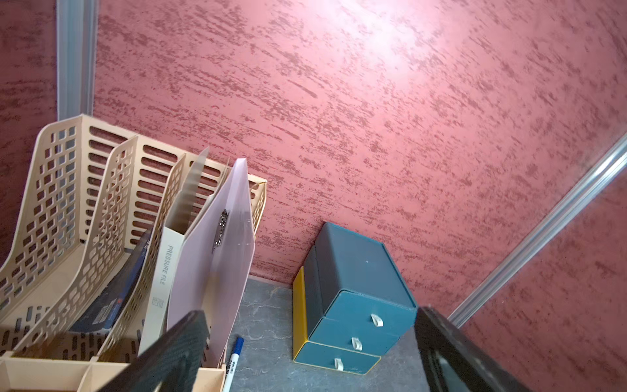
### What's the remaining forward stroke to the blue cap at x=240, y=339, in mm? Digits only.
213

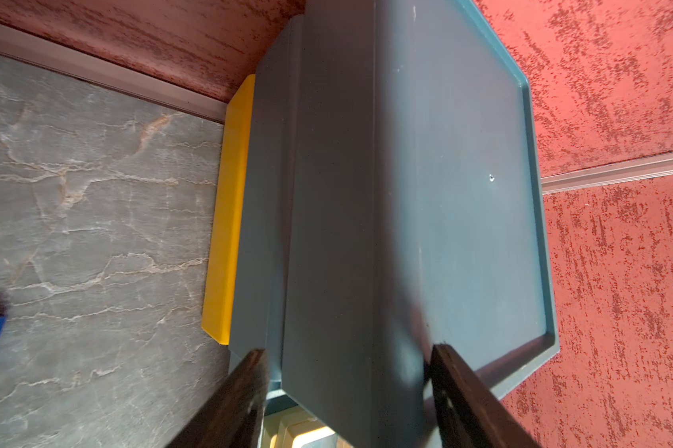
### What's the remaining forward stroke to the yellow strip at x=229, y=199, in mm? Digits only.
135

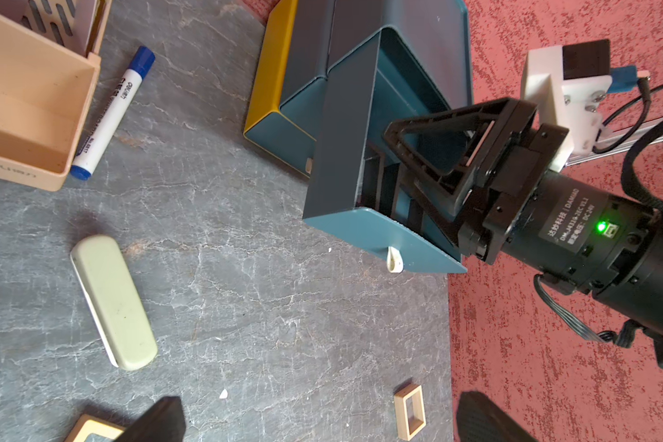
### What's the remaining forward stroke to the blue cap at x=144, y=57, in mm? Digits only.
286

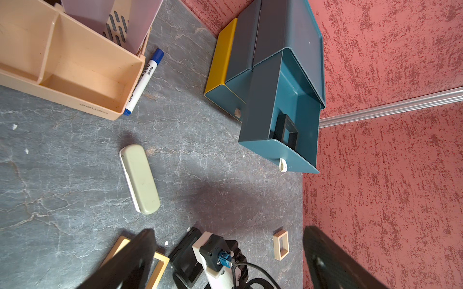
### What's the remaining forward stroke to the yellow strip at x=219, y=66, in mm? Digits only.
364

